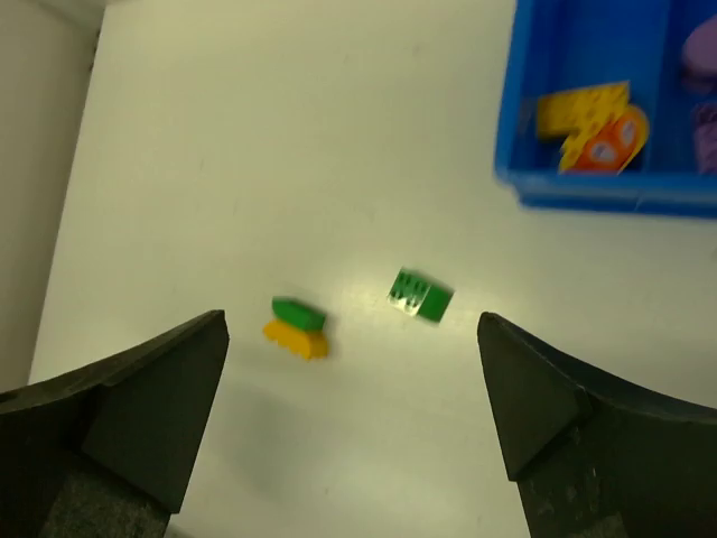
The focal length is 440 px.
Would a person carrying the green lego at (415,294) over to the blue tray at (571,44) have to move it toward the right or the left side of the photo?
right
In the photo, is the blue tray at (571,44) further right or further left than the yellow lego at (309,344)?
right
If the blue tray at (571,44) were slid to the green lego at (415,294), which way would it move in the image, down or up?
down
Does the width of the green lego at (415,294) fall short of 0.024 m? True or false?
False
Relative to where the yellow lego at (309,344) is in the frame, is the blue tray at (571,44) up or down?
up
